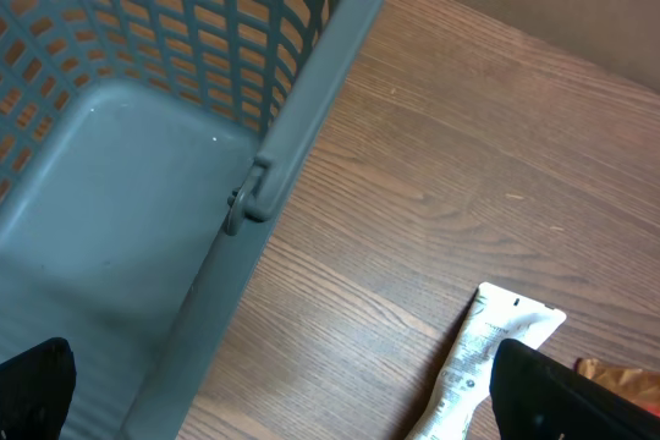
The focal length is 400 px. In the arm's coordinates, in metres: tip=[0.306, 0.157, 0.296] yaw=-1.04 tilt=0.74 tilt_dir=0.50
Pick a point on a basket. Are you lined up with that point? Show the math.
Basket: pixel (103, 122)
Where the gripper would land if lowered vertically: (268, 342)
Offset right in the picture ~ -0.179 m
Offset up in the picture ~ 0.221 m
Picture right, in the arm's axes = (cos(yaw), sin(yaw)) = (cos(-1.04), sin(-1.04)) = (0.506, -0.862)
Picture up, in the arm's axes = (-sin(yaw), cos(yaw)) = (0.862, 0.506)
Move = offset right * picture right + offset up * picture up = -0.179 * (0.506, -0.862) + 0.221 * (0.862, 0.506) = (0.100, 0.266) m
New position = tip + move = (0.306, 0.157) + (0.100, 0.266) = (0.406, 0.423) m
Length of the move = sqrt(0.100**2 + 0.266**2) = 0.284 m
Lined up (within 0.02 m)? 0.284 >= 0.02, so no
